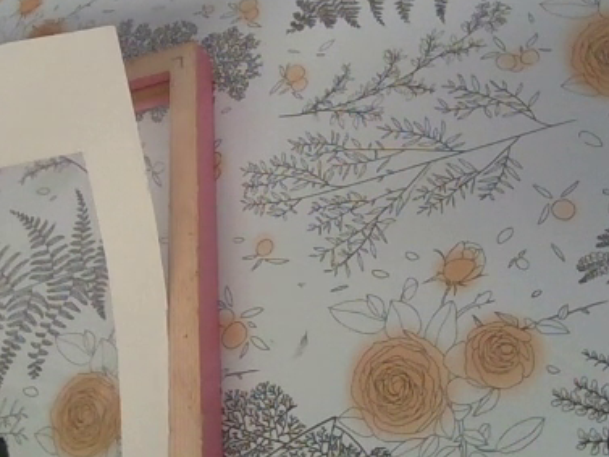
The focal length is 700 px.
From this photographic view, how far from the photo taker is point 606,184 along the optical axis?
0.930 feet

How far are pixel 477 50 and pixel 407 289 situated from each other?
0.120m

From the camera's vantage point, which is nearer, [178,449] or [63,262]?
[178,449]

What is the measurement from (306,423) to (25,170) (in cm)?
22.3

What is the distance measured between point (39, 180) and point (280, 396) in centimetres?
19.2

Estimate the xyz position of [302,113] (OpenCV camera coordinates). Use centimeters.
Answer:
(-0.1, -5.7, 34.5)

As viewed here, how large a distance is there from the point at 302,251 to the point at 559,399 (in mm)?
123

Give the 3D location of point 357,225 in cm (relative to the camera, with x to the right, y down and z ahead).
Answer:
(2.4, -0.2, 31.3)

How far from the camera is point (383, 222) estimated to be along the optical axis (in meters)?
0.309

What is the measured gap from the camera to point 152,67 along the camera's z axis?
363 millimetres

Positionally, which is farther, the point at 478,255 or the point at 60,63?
the point at 478,255

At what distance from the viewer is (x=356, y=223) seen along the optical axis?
313mm

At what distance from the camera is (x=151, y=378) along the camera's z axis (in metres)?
0.304

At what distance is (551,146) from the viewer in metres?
0.297

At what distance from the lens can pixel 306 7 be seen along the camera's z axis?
37.0cm

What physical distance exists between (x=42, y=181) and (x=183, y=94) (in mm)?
102

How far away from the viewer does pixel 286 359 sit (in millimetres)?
301

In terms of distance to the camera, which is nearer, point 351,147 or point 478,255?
point 478,255

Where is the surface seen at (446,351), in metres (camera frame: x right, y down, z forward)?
(0.057, 0.049, 0.280)

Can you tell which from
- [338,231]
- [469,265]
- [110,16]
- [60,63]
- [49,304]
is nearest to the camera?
[60,63]

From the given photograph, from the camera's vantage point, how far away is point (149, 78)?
0.363m

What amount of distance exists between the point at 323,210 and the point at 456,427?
0.110 metres

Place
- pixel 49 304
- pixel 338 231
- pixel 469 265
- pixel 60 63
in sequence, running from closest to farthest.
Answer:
pixel 60 63
pixel 469 265
pixel 338 231
pixel 49 304
